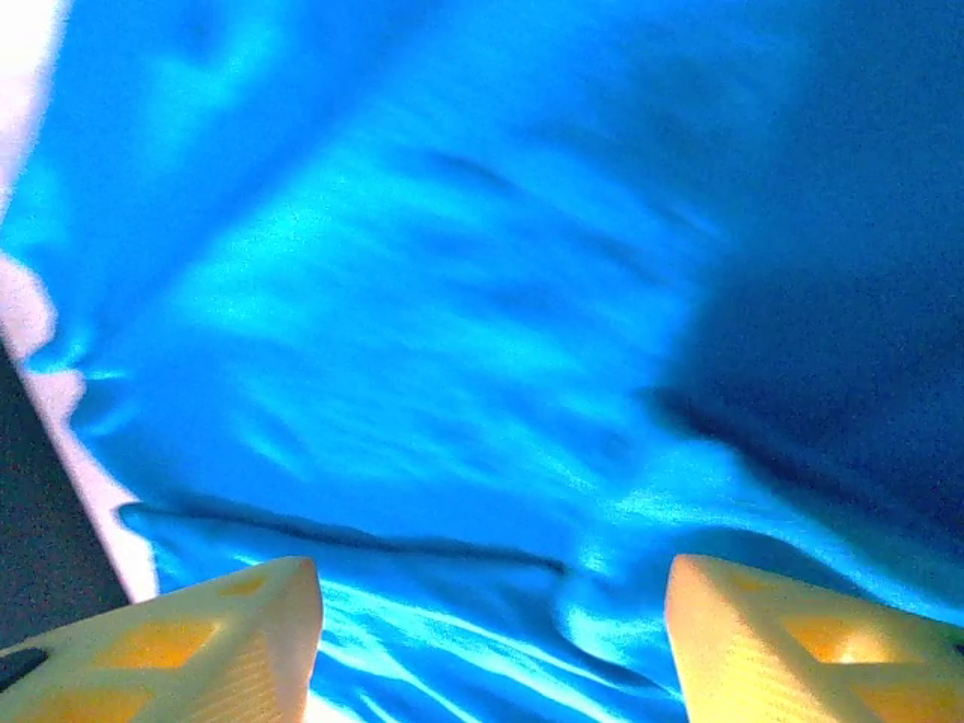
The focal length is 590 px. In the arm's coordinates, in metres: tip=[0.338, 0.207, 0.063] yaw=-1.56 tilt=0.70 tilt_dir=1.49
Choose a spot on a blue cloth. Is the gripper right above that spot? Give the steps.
Blue cloth: at (386, 264)
Where the gripper would land: (629, 467)
Offset right in the picture ≈ -0.070 m
Offset up in the picture ≈ 0.035 m
Picture right, in the arm's axes = (cos(yaw), sin(yaw)) = (cos(-1.56), sin(-1.56)) = (0.011, -1.000)
Picture up, in the arm's axes = (-sin(yaw), cos(yaw)) = (1.000, 0.011)
Move = offset right · picture right + offset up · picture up = -0.070 · (0.011, -1.000) + 0.035 · (1.000, 0.011) = (0.034, 0.070) m
New position = tip + move = (0.338, 0.207) + (0.034, 0.070) = (0.372, 0.277) m
Distance to move = √(0.034² + 0.070²) = 0.078 m
Lined up (within 0.02 m)? 0.078 ≥ 0.02, so no
